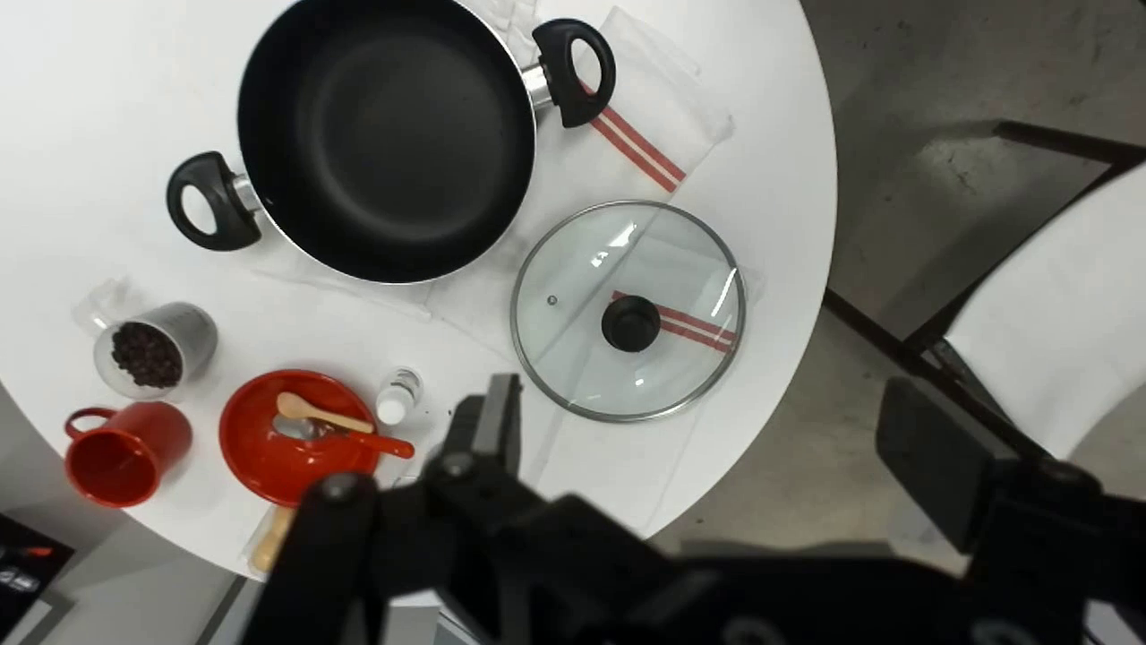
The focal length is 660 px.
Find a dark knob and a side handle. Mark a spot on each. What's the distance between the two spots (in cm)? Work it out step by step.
Dark knob: at (630, 321), depth ≈ 68.2 cm
Side handle: at (204, 173), depth ≈ 55.0 cm
Difference across the image ≈ 38.8 cm
Depth difference = 68.2 - 55.0 = 13.2 cm
Total distance = sqrt(difference across the image^2 + depth difference^2) = sqrt(38.8^2 + 13.2^2) = 41.0 cm
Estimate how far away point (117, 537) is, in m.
1.218
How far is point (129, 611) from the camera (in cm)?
117.0
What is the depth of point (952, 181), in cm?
152.9
